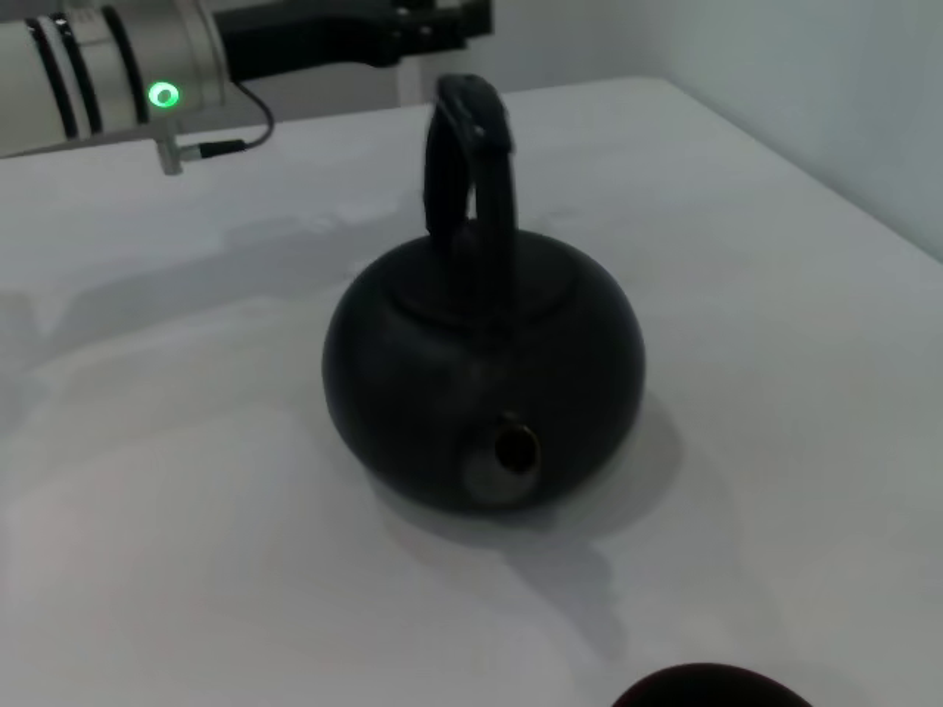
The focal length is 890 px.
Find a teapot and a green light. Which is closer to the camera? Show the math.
Teapot: pixel (481, 377), depth ≈ 30.9 cm
Green light: pixel (155, 97), depth ≈ 39.5 cm
Comparison: 30.9 < 39.5
Closer to the camera: teapot
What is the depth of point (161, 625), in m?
0.324
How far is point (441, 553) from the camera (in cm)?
34.7
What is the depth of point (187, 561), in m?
0.348
